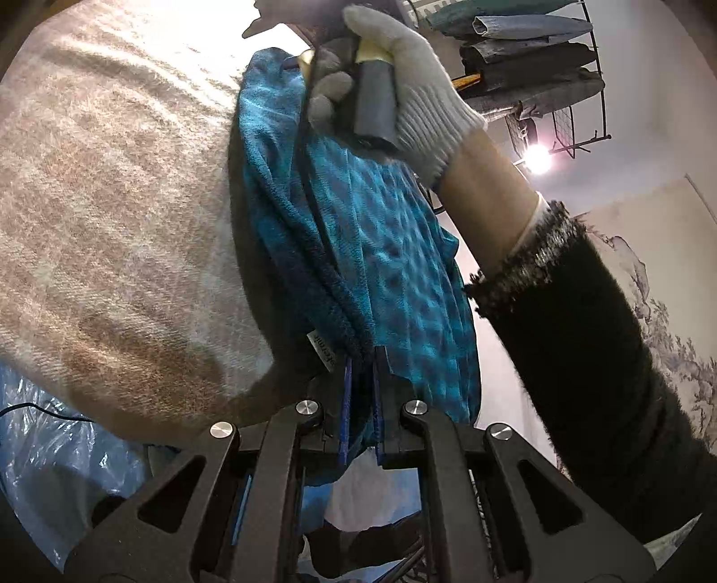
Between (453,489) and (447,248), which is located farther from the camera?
(447,248)

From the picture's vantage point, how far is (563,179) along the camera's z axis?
134.9cm

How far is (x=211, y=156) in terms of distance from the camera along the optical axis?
6.81 inches

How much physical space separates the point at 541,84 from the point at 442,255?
2.762 ft

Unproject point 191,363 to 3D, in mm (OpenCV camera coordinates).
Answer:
(-91, 42, 123)

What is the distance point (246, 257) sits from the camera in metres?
0.176

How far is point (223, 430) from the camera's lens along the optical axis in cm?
6.8

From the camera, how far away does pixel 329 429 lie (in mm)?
75

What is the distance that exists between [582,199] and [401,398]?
1.847 meters

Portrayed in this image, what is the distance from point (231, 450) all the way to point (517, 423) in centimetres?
141.2

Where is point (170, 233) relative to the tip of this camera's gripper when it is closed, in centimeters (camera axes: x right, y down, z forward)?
(-11.6, -6.6, 0.6)

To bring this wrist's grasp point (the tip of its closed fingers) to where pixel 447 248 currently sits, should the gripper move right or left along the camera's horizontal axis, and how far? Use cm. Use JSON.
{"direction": "right", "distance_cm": 20.1}

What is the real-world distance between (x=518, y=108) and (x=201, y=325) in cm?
112.2

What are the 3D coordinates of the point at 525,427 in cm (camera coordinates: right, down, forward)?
(78.7, 68.0, 101.3)

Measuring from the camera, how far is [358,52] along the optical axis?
127 mm

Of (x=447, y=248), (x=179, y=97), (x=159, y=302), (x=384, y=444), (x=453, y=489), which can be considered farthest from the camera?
(x=447, y=248)

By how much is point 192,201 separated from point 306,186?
80 millimetres

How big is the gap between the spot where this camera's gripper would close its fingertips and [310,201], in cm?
10.0

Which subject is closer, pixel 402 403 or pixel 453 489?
pixel 453 489

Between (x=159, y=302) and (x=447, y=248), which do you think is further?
(x=447, y=248)

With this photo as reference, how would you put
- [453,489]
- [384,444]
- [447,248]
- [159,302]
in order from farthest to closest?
[447,248] > [159,302] > [384,444] > [453,489]

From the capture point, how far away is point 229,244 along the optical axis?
168 mm

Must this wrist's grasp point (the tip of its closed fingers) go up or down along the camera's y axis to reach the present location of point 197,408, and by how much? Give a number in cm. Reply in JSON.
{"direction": "down", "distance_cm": 3.1}

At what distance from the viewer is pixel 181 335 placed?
124 millimetres

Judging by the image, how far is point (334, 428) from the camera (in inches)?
2.99

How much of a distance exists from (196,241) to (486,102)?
1062mm

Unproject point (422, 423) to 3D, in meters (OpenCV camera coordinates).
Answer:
(0.018, 0.041, 0.074)
